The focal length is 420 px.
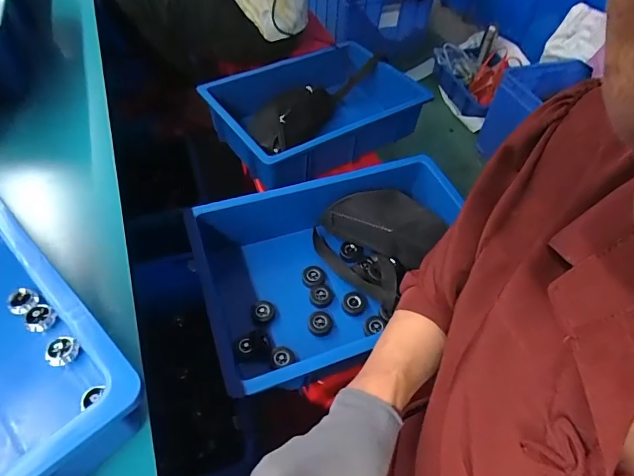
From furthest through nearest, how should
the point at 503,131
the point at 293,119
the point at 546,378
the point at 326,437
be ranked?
the point at 503,131 → the point at 293,119 → the point at 326,437 → the point at 546,378

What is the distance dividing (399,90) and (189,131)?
1.963 feet

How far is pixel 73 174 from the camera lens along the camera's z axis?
0.644 metres

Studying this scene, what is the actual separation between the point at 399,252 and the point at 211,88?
54.4 centimetres

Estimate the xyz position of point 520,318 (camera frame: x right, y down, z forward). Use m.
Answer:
(0.125, 0.049, 0.258)

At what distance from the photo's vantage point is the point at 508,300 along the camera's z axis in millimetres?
267

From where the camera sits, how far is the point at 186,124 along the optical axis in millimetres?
1182

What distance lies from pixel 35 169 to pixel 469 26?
6.854ft

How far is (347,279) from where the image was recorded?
27.33 inches

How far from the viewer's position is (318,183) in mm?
707

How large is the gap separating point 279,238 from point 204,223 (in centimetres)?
15.5

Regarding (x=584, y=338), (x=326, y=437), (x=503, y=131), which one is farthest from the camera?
(x=503, y=131)

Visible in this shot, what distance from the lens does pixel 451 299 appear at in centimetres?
38.0

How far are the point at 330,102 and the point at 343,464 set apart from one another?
2.827ft

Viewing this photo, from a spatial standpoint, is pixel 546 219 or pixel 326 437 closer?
pixel 546 219

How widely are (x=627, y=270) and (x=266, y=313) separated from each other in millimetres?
531

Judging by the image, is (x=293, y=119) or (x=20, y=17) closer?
(x=20, y=17)

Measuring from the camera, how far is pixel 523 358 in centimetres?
25.4

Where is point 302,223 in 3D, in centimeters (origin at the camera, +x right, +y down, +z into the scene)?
(-2.6, -2.6, 75.7)

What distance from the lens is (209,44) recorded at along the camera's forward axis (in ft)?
3.243

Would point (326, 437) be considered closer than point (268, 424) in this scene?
Yes

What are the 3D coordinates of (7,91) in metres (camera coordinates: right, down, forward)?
(-0.397, -0.188, 0.538)

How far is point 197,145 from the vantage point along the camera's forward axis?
1234 millimetres
